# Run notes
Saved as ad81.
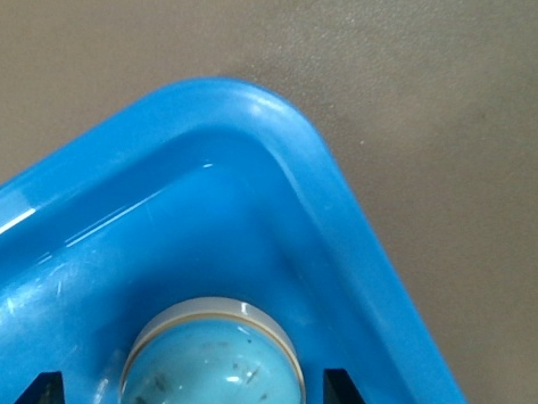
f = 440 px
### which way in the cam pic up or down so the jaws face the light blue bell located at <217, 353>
up

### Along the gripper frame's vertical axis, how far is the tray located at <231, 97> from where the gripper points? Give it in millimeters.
97 millimetres up

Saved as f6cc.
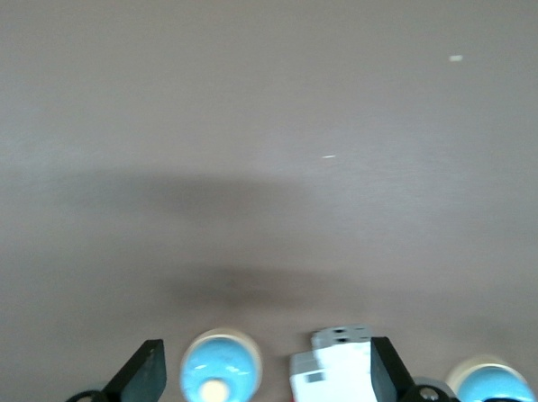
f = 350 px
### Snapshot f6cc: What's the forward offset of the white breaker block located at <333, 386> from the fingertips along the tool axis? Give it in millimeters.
90 millimetres

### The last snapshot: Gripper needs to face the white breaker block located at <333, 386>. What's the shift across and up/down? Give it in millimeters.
44 millimetres to the right, 80 millimetres down

